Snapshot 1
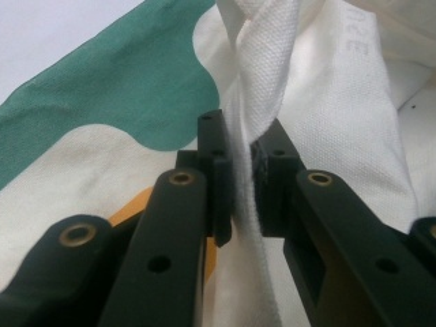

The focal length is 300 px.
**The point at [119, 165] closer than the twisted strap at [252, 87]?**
nope

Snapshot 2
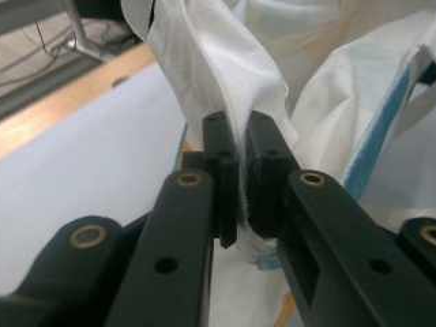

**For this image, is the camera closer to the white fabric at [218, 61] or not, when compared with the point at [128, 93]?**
yep

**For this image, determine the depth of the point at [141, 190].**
Somewhere near 13.2 in.

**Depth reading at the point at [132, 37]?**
Depth: 78.3 in.

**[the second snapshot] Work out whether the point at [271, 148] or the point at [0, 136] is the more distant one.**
That would be the point at [0, 136].

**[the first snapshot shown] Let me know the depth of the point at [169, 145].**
Maybe 7.0 in.

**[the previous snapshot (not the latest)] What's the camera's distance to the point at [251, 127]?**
Somewhere near 3.8 in.

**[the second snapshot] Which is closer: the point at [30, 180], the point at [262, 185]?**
The point at [262, 185] is closer.

